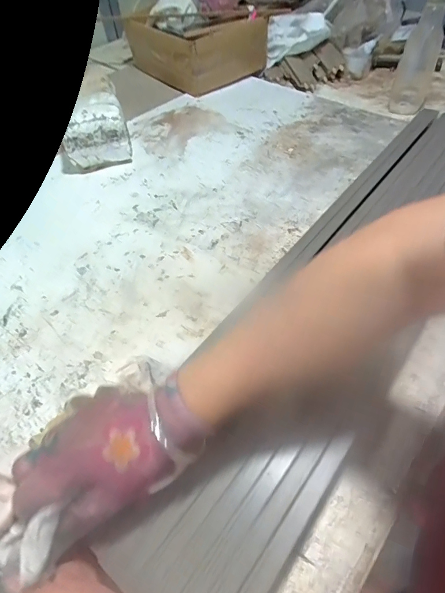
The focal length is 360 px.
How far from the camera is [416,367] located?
1.376 feet

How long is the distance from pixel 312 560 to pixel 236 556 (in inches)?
3.34

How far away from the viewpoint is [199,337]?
0.468m

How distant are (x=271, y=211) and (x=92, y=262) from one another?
316 millimetres

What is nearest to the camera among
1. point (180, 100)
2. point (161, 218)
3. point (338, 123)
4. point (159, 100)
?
point (161, 218)

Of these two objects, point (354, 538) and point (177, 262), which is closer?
point (354, 538)

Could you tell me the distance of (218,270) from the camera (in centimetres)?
54.9

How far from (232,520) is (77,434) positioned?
140 millimetres

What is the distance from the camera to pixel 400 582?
0.836 m

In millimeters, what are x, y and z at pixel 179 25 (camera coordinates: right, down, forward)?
(-123, -775, 1024)

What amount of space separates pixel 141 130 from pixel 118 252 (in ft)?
1.403

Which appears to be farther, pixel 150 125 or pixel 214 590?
pixel 150 125

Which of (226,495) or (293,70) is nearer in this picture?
(226,495)

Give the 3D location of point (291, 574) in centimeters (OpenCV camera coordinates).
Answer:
(5.9, 23.7, 30.7)

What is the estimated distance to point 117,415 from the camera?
10.59 inches

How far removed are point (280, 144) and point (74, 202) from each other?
17.92 inches

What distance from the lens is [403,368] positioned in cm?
41.9

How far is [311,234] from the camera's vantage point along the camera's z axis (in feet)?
1.600

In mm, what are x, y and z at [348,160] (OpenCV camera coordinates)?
(260, -281, 739)

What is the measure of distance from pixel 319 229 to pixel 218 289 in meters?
0.164

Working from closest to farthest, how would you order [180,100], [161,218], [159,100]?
1. [161,218]
2. [180,100]
3. [159,100]

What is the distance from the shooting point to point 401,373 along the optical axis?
0.416 metres

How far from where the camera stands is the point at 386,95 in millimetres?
926
